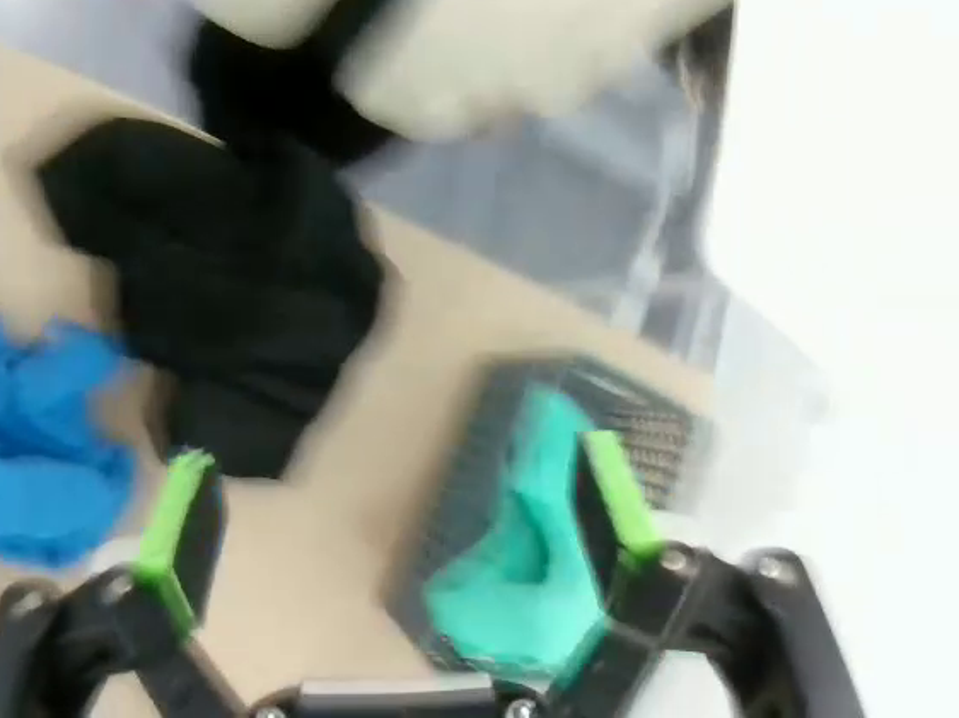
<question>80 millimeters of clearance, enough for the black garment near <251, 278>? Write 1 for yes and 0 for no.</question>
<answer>0</answer>
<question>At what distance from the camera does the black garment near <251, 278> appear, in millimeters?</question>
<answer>457 millimeters.</answer>
